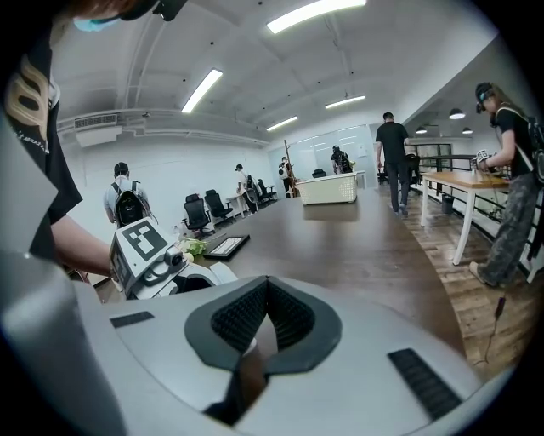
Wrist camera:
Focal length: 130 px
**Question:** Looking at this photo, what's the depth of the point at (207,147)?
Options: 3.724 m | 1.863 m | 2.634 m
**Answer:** 3.724 m

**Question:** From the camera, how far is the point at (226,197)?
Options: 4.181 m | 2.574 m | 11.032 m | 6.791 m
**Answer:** 4.181 m

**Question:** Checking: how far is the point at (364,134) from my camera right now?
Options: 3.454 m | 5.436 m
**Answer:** 3.454 m

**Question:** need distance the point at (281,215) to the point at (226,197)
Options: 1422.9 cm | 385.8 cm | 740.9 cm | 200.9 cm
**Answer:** 385.8 cm

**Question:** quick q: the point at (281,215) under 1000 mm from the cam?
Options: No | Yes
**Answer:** Yes

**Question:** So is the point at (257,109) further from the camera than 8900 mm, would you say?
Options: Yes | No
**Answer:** No

